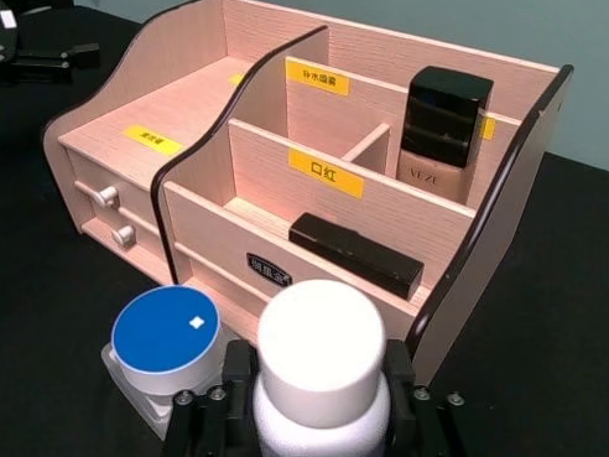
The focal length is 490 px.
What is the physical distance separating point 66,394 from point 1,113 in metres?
0.390

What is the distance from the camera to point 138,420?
265 millimetres

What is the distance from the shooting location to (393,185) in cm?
24.7

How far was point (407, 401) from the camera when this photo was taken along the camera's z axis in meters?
0.142

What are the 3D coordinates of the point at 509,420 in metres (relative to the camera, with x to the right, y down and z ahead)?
(0.108, 0.101, 0.264)

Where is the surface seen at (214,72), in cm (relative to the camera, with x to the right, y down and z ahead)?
(-7.5, -13.1, 40.2)

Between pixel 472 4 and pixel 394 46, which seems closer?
pixel 394 46

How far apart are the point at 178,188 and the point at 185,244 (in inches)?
1.68

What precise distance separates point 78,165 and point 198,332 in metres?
0.170

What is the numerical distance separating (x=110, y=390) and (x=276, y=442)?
181mm

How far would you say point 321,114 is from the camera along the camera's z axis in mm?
328

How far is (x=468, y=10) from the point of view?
44.0 centimetres

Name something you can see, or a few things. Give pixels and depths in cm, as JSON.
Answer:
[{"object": "bottle", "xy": [321, 365], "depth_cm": 12.5}]

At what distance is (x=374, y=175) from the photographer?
0.253 meters

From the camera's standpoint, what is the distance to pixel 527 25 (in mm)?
417

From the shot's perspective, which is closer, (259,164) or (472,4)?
(259,164)

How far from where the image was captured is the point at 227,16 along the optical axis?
0.403m
